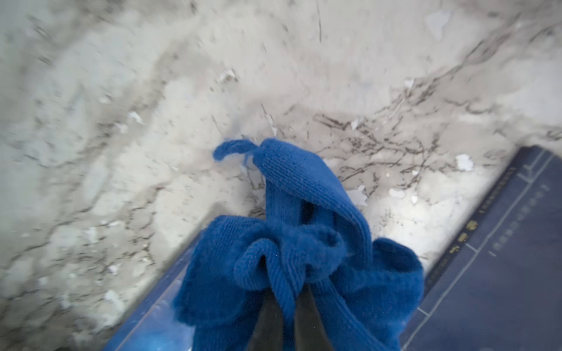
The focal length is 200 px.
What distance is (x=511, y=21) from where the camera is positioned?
114 mm

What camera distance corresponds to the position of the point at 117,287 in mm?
133

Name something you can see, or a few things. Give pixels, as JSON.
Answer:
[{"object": "crumpled blue cloth", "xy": [297, 242]}]

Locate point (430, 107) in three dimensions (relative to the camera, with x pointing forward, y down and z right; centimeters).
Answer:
(12.0, -3.8, 9.1)

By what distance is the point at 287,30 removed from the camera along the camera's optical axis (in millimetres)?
114

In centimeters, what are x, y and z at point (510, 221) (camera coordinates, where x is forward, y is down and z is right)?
(12.2, 2.8, 14.2)

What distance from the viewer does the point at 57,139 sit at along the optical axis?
0.121m

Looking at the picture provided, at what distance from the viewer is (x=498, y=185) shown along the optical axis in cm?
12.5

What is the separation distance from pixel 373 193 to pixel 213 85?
0.118 m

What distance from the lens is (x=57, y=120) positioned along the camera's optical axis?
0.394ft

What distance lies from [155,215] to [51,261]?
7.7cm

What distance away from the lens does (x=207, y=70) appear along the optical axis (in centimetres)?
11.7

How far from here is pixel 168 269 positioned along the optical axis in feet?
0.432

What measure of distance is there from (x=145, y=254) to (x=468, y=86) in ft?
0.741

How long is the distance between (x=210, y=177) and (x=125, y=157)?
2.14 inches
